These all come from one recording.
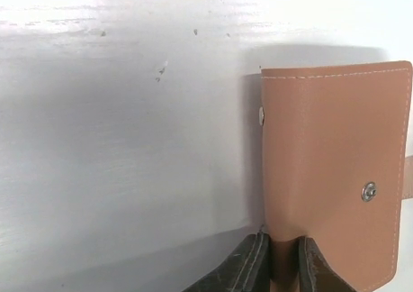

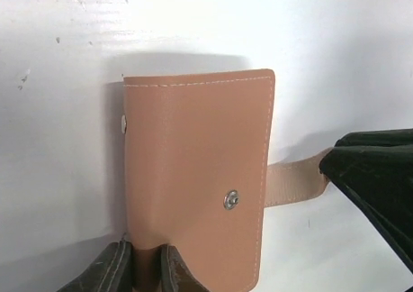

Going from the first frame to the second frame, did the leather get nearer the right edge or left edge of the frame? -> left edge
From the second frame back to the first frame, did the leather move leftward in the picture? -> no
